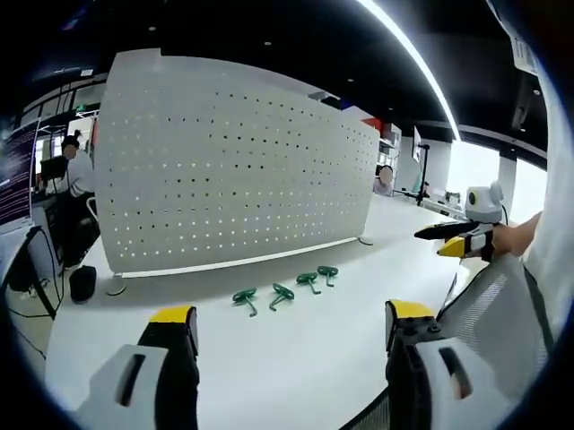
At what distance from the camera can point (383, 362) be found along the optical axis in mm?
177

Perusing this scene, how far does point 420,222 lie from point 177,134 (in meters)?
1.253

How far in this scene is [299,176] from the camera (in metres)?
0.405

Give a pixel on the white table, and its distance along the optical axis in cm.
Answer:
(296,377), 16.3 cm

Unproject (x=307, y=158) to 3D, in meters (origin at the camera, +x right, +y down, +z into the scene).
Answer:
(0.038, -0.135, 0.402)

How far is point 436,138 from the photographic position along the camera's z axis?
12.225ft

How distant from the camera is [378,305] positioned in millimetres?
297

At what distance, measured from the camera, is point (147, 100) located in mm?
194

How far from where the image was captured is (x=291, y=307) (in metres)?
0.286

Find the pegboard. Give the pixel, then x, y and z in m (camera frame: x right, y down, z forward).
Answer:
[234,161], at (-0.099, -0.103, 0.319)

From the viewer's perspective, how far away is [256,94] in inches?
11.52

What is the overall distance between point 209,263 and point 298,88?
3.413 meters

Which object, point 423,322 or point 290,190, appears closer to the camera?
point 423,322

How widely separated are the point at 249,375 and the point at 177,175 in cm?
31.0

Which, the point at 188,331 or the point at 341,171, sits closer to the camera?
the point at 188,331

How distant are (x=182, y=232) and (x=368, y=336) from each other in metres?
0.355

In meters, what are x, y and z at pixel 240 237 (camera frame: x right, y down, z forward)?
(-0.099, 0.038, 0.375)

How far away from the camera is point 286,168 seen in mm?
383

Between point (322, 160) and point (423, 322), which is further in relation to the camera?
point (322, 160)
